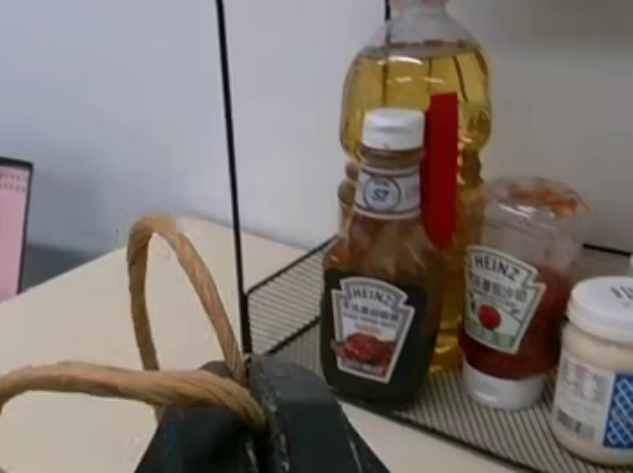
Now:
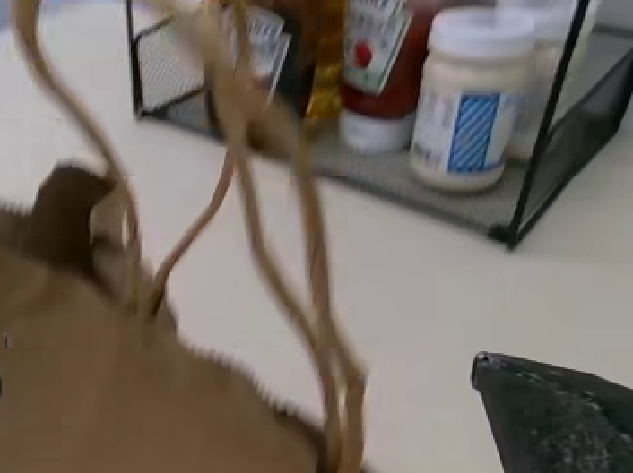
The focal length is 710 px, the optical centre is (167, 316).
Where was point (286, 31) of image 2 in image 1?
[409, 304]
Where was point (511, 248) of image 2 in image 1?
out of view
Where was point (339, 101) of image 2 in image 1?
[462, 352]
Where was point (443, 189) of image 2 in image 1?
[598, 461]
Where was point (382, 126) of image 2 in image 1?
[515, 385]
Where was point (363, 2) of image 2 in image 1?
[488, 269]
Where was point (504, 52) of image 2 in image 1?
out of view
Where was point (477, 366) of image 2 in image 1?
on the gripper
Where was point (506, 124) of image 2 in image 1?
out of view
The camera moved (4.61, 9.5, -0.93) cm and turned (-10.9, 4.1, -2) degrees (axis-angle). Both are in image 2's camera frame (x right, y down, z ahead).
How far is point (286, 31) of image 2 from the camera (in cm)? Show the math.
In image 1: (409, 304)
Lens distortion: small
Corrected for the turn = (409, 304) rotated by (10.9, -4.1, 2) degrees = (360, 176)
Parallax in y = 176 - 31 = 145 px
Pixels from centre = 176 - 316 = -140 px
Depth = (focal length × move down - pixels from centre × move ahead) / parallax = (710 × 9.5 - (-140) × (-0.93)) / 145 = (6745 - 130.2) / 145 = 6614.8 / 145 = 45.6 cm
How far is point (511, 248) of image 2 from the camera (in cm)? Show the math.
In image 1: out of view, so can't triangulate
Estimated depth ≈ 40.7 cm
